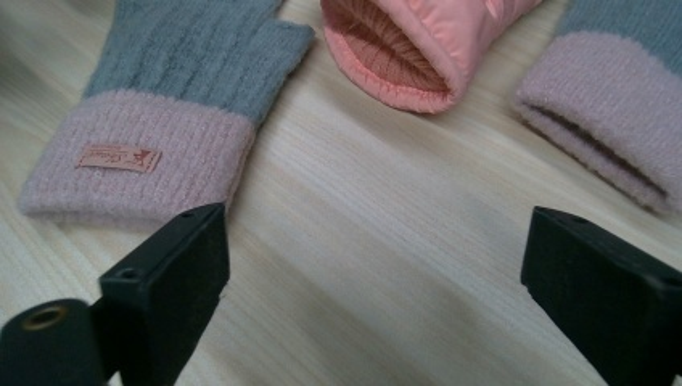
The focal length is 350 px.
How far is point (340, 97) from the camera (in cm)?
16.4
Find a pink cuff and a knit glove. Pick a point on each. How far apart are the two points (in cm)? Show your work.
Pink cuff: at (197, 137), depth: about 14.0 cm
Knit glove: at (145, 151), depth: about 13.4 cm
Offset across the image: about 1.9 cm
Depth offset = 14.0 - 13.4 = 0.6 cm
Straight-line distance = sqrt(offset across the image^2 + depth offset^2) = sqrt(1.9^2 + 0.6^2) = 2.0 cm
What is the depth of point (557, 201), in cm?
13.7
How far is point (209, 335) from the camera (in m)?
0.120
